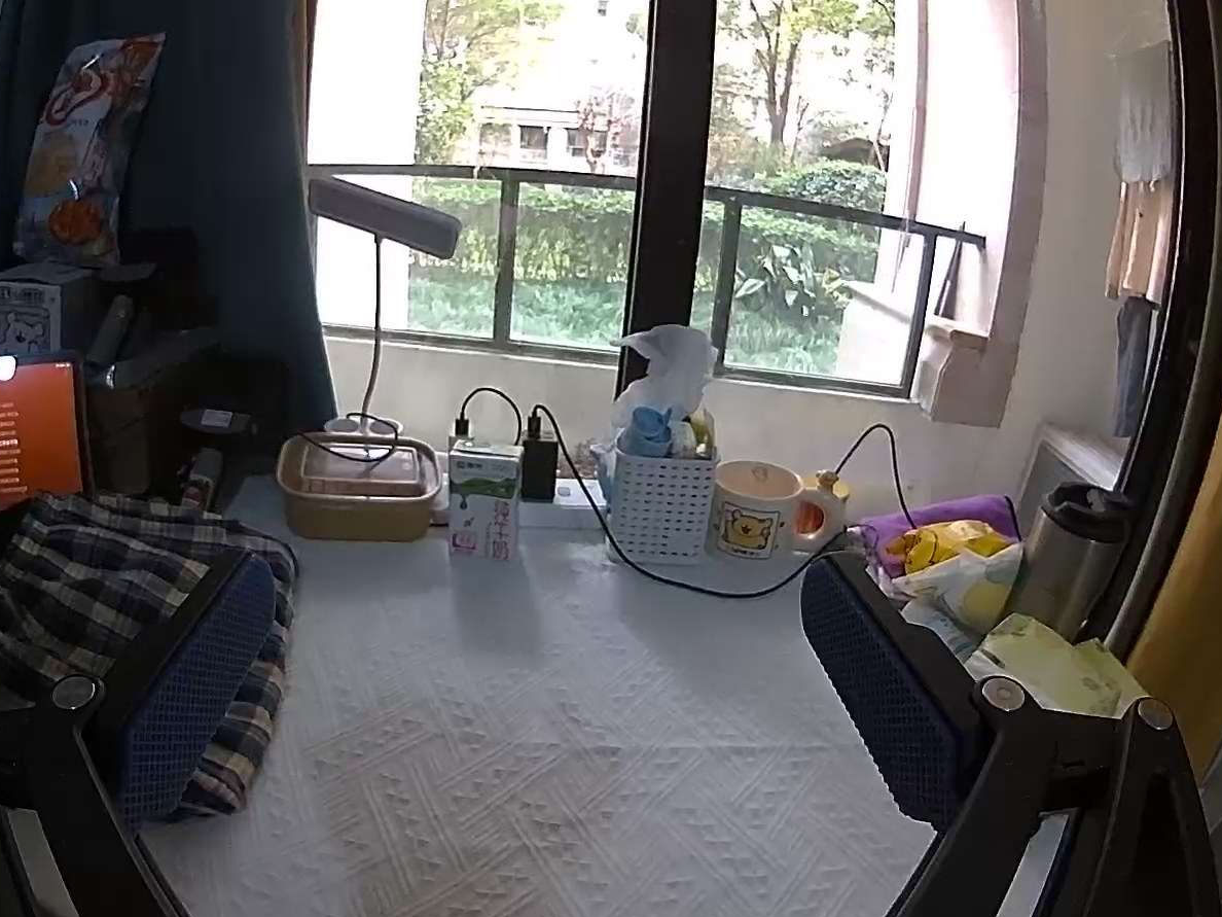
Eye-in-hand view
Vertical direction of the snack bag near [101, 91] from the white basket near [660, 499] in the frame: up
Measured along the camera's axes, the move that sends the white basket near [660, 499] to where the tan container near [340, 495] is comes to 30.5 cm left, 0.1 cm up and 0.1 cm forward.
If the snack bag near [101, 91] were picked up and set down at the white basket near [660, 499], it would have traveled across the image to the right.
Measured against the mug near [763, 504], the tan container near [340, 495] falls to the left in the image.
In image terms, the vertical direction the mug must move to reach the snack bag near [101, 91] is up.
